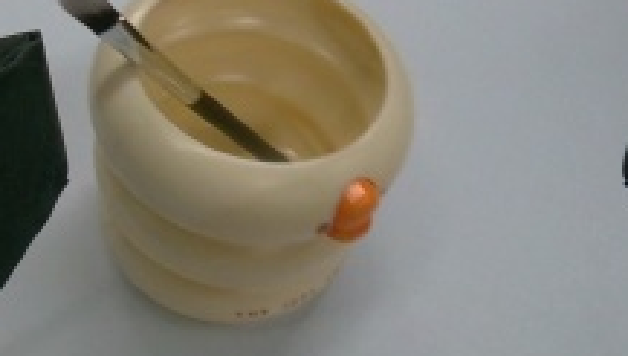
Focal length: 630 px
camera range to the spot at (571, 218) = 312 mm
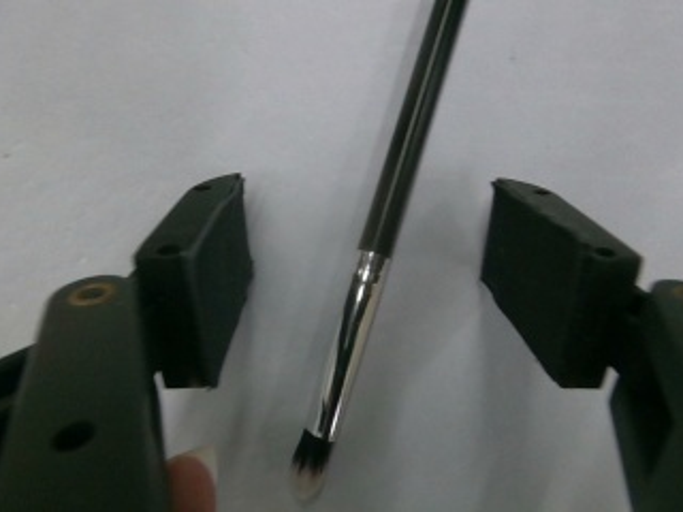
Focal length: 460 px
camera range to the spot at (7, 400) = 61 mm
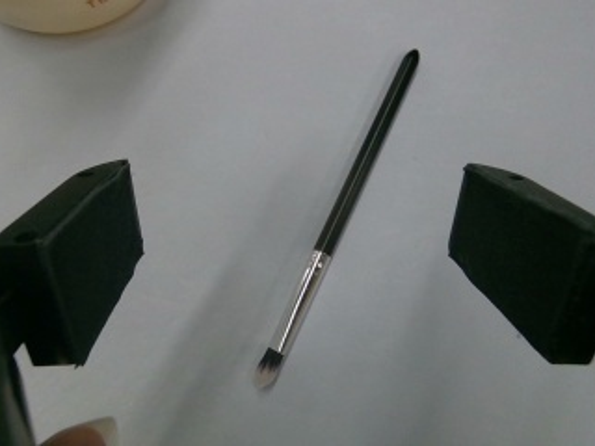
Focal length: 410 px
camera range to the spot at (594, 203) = 175 mm
